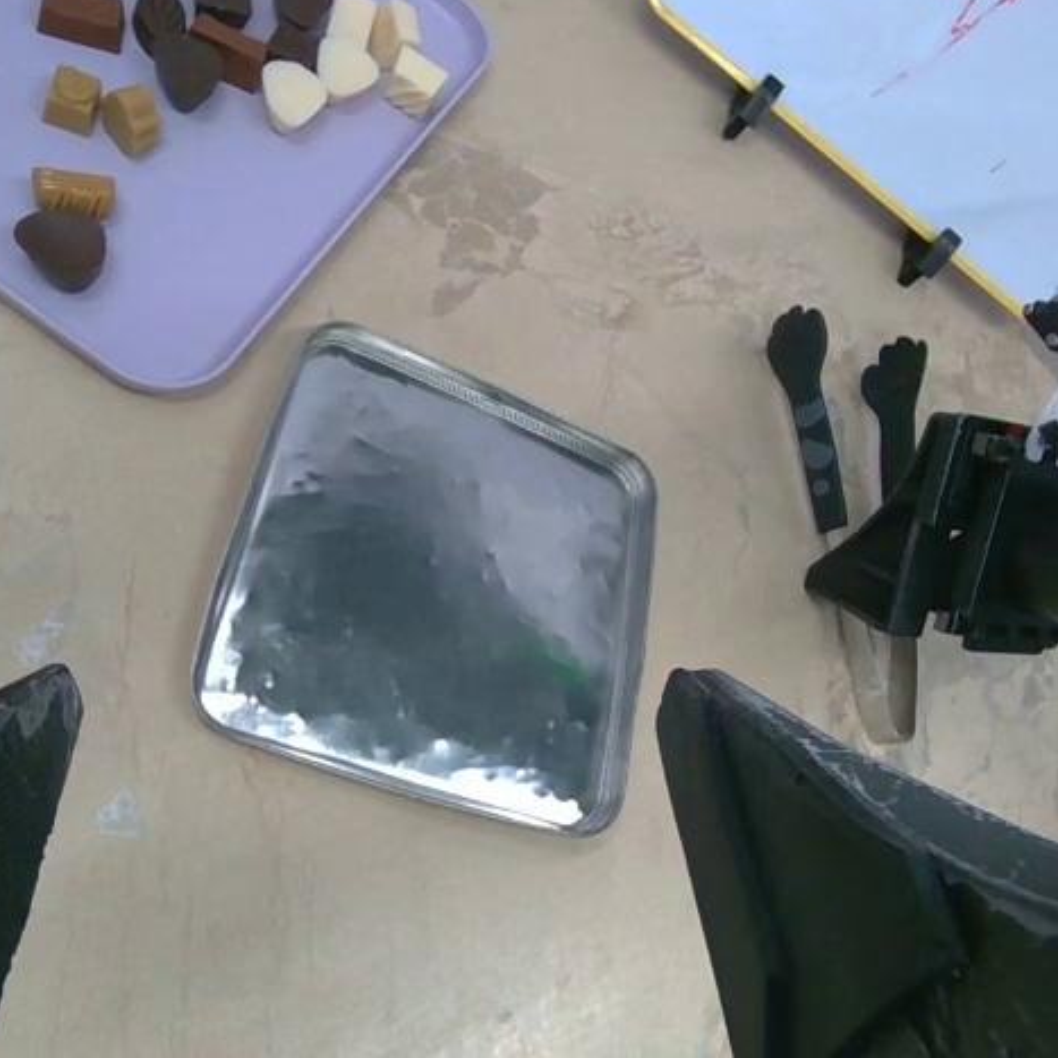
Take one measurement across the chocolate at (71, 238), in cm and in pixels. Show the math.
True span ≈ 2.9 cm
Edges: (37, 268), (91, 221)
Span in pixels = √((91 - 37)² + (268 - 221)²) = 72 px
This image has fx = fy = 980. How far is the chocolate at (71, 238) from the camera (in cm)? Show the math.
Distance from the camera = focal length × true span / span in pixels = 980 × 2.9 / 72 = 39.5 cm
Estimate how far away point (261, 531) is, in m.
0.39
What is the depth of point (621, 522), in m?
0.47
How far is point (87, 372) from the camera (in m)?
0.39
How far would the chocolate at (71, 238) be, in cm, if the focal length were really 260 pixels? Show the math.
Distance from the camera = focal length × true span / span in pixels = 260 × 2.9 / 72 = 10.5 cm
